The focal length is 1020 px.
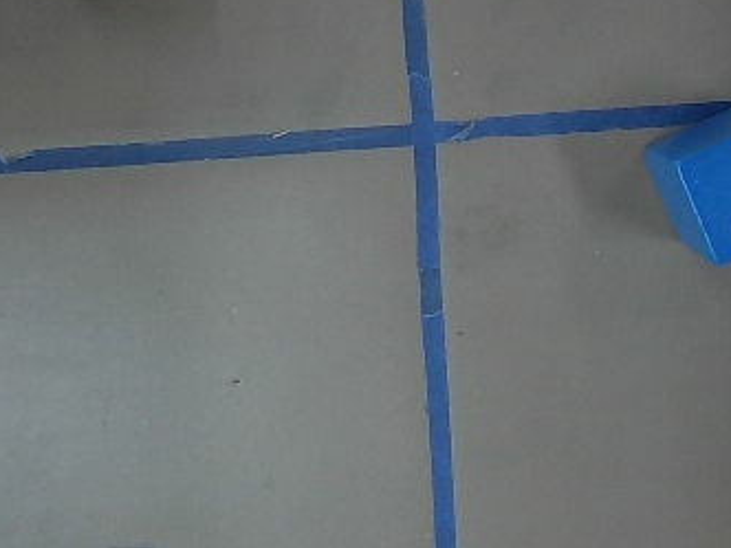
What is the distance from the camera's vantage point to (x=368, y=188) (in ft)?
1.512

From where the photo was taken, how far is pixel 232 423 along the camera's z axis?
1.600 feet

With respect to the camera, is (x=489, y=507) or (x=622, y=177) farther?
(x=489, y=507)

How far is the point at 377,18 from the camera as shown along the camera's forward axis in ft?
1.454

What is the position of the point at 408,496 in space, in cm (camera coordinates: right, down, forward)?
(2.1, 10.6, 49.5)

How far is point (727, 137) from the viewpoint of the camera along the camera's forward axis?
40.8 centimetres

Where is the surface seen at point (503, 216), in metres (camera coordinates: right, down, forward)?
(0.063, -0.026, 0.463)

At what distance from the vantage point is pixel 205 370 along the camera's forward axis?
1.580 feet

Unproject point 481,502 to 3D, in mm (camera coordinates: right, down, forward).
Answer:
(55, 109, 496)

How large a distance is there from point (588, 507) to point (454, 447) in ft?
0.235

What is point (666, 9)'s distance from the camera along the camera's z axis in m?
0.441

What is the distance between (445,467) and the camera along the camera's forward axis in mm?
492

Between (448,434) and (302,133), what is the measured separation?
158mm

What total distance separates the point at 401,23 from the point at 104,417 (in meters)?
0.229

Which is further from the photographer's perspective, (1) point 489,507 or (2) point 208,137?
(1) point 489,507

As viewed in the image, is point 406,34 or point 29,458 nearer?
point 406,34

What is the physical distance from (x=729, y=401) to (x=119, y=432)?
0.944ft

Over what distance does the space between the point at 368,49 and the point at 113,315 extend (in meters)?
0.170

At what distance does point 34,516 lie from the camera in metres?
0.499

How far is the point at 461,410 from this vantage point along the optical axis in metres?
0.485

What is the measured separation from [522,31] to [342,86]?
84 mm
